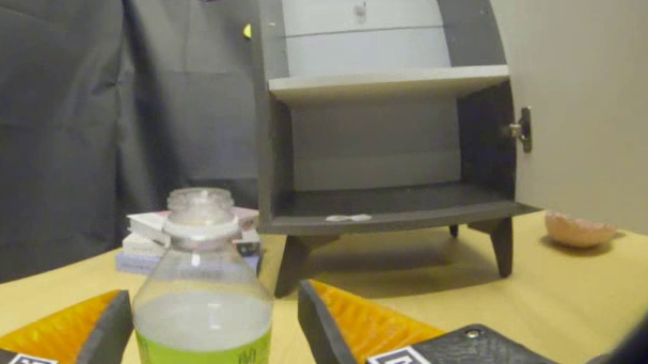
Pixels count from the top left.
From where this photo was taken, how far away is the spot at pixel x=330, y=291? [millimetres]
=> 156 millimetres
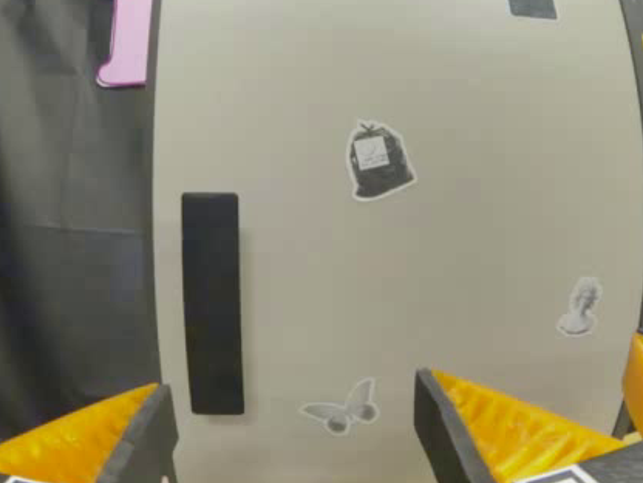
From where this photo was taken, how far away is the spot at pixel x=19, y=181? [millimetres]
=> 1056 millimetres
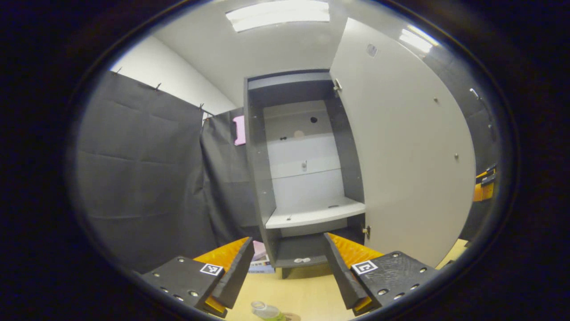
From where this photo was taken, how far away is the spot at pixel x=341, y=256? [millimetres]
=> 91 millimetres
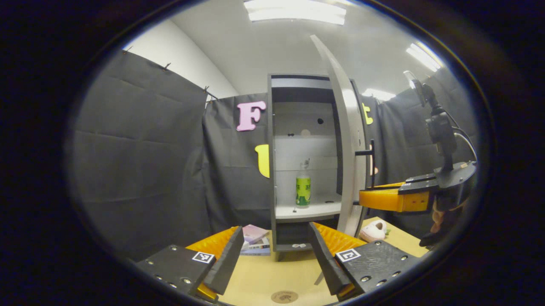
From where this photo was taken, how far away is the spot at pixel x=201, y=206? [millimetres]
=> 1078 millimetres
